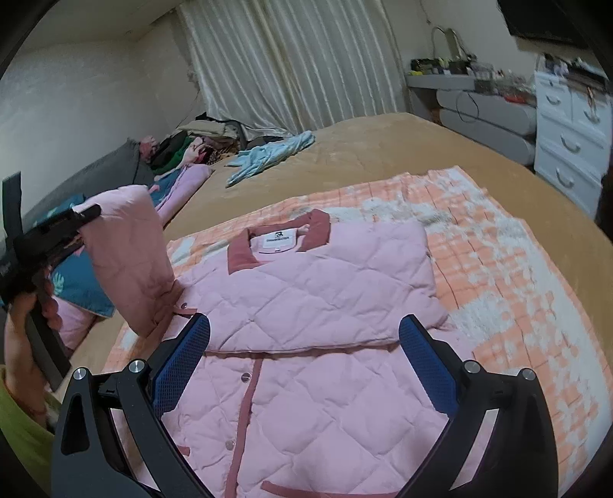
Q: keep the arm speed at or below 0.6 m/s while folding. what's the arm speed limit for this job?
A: the arm speed limit is 0.6 m/s.
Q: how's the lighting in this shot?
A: bright, mostly even indoor light
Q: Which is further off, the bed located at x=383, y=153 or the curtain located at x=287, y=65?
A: The curtain.
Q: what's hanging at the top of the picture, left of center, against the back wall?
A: it's a pale, pleated curtain.
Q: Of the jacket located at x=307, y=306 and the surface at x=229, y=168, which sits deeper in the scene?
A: The surface at x=229, y=168.
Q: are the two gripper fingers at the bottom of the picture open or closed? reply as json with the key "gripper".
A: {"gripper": "open"}
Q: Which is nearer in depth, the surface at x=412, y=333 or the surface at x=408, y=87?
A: The surface at x=412, y=333.
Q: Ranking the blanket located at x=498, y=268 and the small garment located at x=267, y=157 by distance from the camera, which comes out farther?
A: The small garment.
